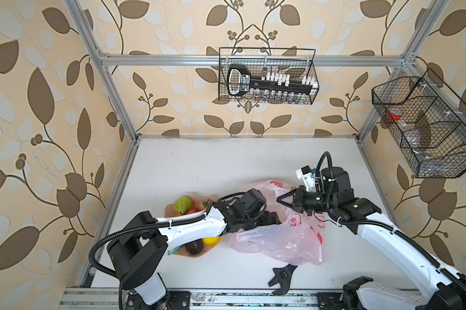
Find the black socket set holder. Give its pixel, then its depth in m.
(240, 82), 0.856 m
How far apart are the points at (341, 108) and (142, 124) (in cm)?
97.7
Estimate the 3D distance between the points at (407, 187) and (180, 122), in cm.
103.3
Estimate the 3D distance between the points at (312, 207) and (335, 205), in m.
0.078
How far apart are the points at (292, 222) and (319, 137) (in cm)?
64.8
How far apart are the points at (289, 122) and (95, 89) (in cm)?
86.6
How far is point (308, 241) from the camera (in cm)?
79.1
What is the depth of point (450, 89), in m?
0.718
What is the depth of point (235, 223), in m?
0.619
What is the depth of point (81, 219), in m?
0.854
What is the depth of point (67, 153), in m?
0.786
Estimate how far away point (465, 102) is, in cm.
67.5
